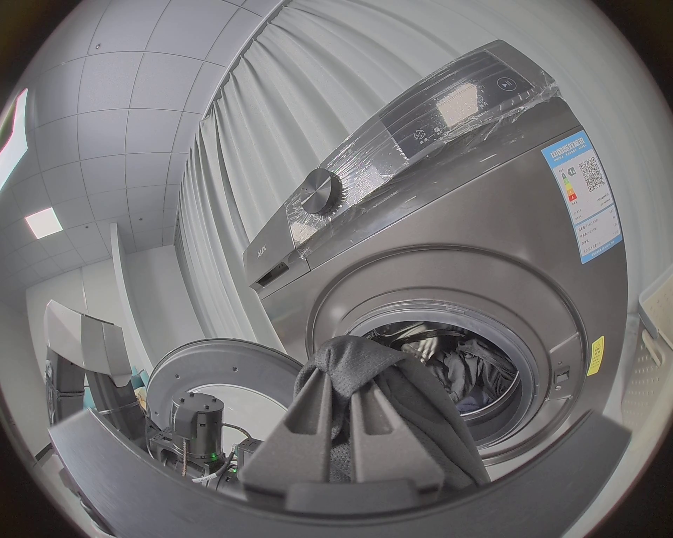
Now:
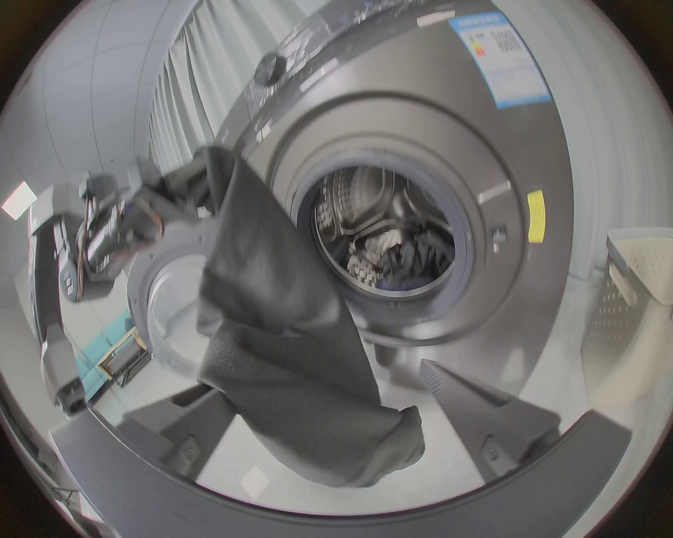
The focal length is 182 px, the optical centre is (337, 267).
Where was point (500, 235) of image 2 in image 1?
[563, 376]
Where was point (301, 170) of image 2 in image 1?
[357, 311]
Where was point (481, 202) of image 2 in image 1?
[551, 351]
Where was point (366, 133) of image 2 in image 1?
[441, 288]
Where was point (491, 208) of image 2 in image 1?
[559, 355]
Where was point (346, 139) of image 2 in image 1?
[417, 291]
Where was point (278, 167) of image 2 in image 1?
[328, 301]
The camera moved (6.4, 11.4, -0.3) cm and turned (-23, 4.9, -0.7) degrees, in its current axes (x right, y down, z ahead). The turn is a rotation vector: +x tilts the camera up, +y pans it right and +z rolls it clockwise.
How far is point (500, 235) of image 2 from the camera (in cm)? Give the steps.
Match in image 1: (563, 376)
Lens distortion: too large to triangulate
Estimated depth ≈ 16.9 cm
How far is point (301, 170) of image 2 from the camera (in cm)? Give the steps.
Match in image 1: (357, 311)
Lens distortion: too large to triangulate
Estimated depth ≈ 27.2 cm
